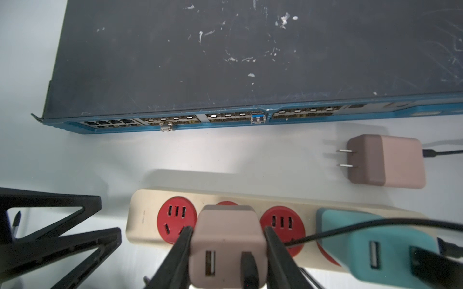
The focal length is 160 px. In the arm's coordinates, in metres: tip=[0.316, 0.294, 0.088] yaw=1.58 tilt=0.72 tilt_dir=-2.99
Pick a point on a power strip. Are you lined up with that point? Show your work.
Power strip: pixel (142, 233)
Going straight down, the gripper lands at: (228, 234)
Offset right in the picture ≈ -0.083 m
Offset up in the picture ≈ -0.013 m
Picture right, in the arm's axes = (cos(yaw), sin(yaw)) = (cos(1.58), sin(1.58)) = (-0.009, 1.000)
Picture up, in the arm's axes = (-sin(yaw), cos(yaw)) = (-1.000, -0.009)
Move = offset right × picture right + offset up × picture up = -0.083 × (-0.009, 1.000) + (-0.013) × (-1.000, -0.009) = (0.014, -0.083) m
Target = tip + move = (0.316, 0.294) + (0.014, -0.083) = (0.330, 0.211) m
Distance to move = √(0.014² + (-0.083)²) = 0.084 m
Lined up (within 0.02 m)? 0.084 ≥ 0.02, so no
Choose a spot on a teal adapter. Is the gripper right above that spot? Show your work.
Teal adapter: pixel (372, 251)
Going straight down, the gripper lands at: (228, 234)
Offset right in the picture ≈ 0.076 m
Offset up in the picture ≈ -0.004 m
Picture right, in the arm's axes = (cos(yaw), sin(yaw)) = (cos(1.58), sin(1.58)) = (-0.009, 1.000)
Picture up, in the arm's axes = (-sin(yaw), cos(yaw)) = (-1.000, -0.009)
Move = offset right × picture right + offset up × picture up = 0.076 × (-0.009, 1.000) + (-0.004) × (-1.000, -0.009) = (0.003, 0.076) m
Target = tip + move = (0.316, 0.294) + (0.003, 0.076) = (0.319, 0.370) m
Distance to move = √(0.003² + 0.076²) = 0.076 m
Lined up (within 0.02 m)? 0.076 ≥ 0.02, so no
